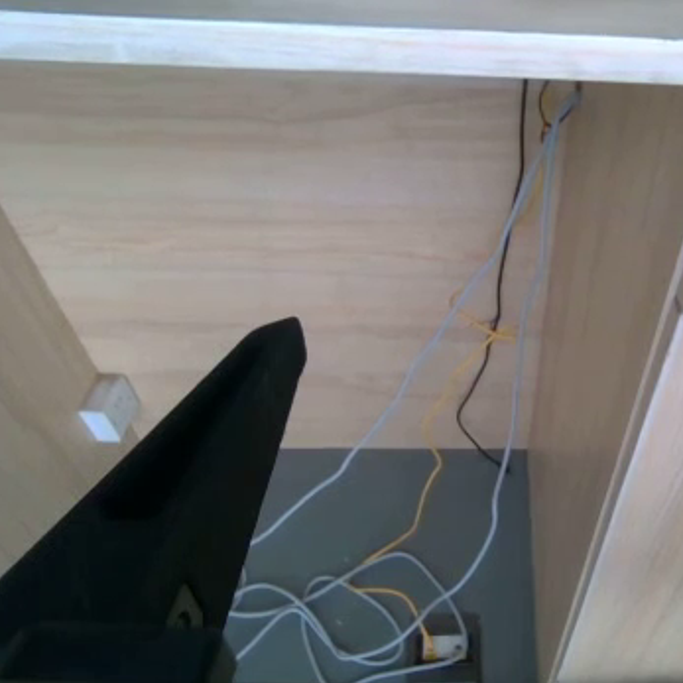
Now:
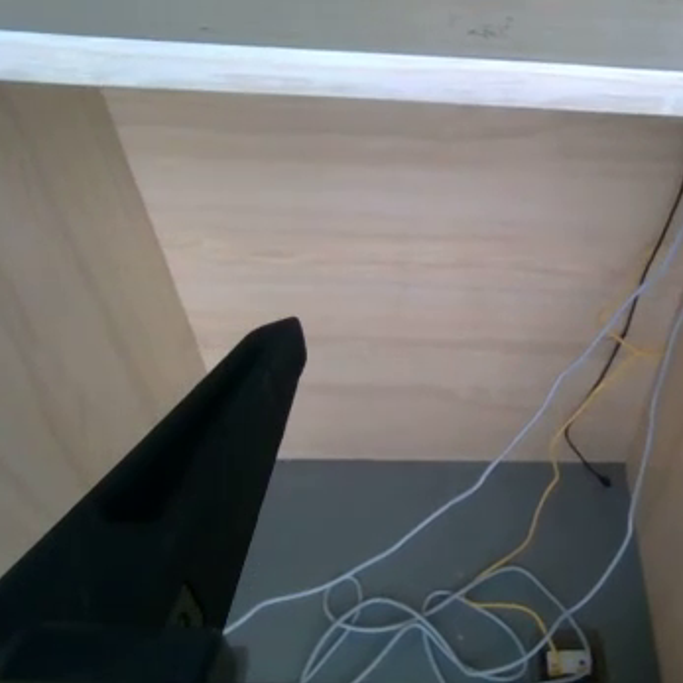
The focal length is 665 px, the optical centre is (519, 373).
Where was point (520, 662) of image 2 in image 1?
[392, 646]
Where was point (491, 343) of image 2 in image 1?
[366, 328]
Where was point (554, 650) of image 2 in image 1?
[427, 634]
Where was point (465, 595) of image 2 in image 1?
[348, 580]
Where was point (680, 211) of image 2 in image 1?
[525, 191]
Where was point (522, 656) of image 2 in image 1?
[394, 640]
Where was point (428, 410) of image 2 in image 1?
[317, 396]
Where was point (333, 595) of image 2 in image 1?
hidden
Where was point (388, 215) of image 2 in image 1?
[236, 199]
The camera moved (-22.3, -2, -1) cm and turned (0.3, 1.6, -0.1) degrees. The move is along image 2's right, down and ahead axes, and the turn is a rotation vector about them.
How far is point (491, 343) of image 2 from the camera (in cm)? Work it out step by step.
Same point in image 1: (366, 328)
Lens distortion: small
Corrected for the turn = (366, 328) rotated by (-0.3, -1.6, 0.1) degrees = (346, 331)
Disparity in x = 346 - 491 = -145 px
Pixels from centre = 346 - 519 = -173 px
Depth = (focal length * move right - pixels from centre * move ahead) / disparity = (665 * (-22.3) - (-173) * (-1)) / (-145) = (-14829.5 - 173) / (-145) = -15002.5 / (-145) = 103.5 cm
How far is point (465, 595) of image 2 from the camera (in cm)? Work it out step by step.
Same point in image 1: (348, 580)
Lens distortion: small
Corrected for the turn = (348, 580) rotated by (-0.3, -1.6, 0.1) degrees = (327, 585)
Disparity in x = 327 - 465 = -138 px
Pixels from centre = 327 - 519 = -192 px
Depth = (focal length * move right - pixels from centre * move ahead) / disparity = (665 * (-22.3) - (-192) * (-1)) / (-138) = (-14829.5 - 192) / (-138) = -15021.5 / (-138) = 108.9 cm
